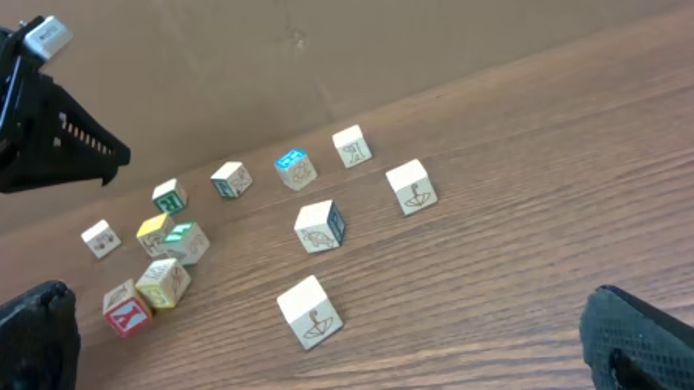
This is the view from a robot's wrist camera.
Edge to edge, how wide is the pale block seen at (313, 320)? Measure in mm. Format: JSON
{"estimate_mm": 30}
depth of the pale block seen at (313, 320)
Measure in mm. Format: JSON
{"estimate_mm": 333}
